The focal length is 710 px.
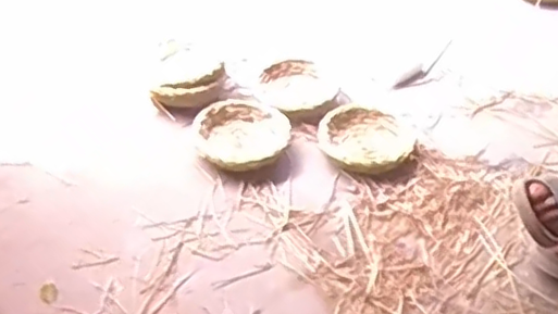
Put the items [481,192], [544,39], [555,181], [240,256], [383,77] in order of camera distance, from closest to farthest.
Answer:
1. [555,181]
2. [240,256]
3. [481,192]
4. [383,77]
5. [544,39]

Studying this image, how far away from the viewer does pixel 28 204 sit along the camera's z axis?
1.31 m

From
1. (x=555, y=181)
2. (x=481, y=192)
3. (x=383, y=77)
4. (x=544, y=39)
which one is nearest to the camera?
(x=555, y=181)

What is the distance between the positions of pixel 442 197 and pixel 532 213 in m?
0.26

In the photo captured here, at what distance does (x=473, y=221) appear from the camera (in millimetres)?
1304

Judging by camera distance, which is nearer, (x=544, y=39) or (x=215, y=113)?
(x=215, y=113)

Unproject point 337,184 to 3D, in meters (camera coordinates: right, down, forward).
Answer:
(0.110, 0.051, 1.362)

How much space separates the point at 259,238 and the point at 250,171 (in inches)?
5.99

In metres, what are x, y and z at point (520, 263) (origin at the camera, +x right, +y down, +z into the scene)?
(0.409, 0.180, 1.243)

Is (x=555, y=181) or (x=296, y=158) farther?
(x=296, y=158)

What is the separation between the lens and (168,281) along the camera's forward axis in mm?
1187

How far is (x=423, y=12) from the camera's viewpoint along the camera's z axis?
6.321ft

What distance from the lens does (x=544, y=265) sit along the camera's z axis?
1.21 metres

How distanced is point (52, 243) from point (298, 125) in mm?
547

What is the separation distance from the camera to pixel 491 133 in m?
1.52

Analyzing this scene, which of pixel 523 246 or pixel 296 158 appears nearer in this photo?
pixel 523 246

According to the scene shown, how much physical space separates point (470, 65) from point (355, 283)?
0.78 metres

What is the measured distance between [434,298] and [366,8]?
3.089 ft

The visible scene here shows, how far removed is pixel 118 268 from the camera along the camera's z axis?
1218 mm

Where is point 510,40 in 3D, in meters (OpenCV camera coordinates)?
(0.584, -0.294, 1.828)

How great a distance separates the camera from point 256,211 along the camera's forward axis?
1.32m

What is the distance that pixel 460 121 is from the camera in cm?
156.1

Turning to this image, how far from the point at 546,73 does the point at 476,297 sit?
747 mm
